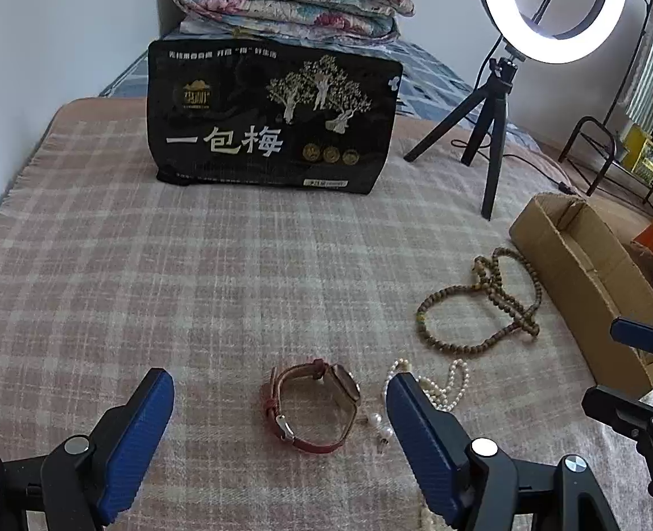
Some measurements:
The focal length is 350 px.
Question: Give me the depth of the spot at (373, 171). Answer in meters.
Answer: 0.358 m

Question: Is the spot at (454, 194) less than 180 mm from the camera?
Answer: no

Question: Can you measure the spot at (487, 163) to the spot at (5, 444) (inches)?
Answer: 27.4 in

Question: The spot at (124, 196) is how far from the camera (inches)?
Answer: 11.8 in

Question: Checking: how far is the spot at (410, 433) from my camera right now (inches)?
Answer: 3.6 in

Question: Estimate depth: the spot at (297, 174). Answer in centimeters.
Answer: 34.6 cm

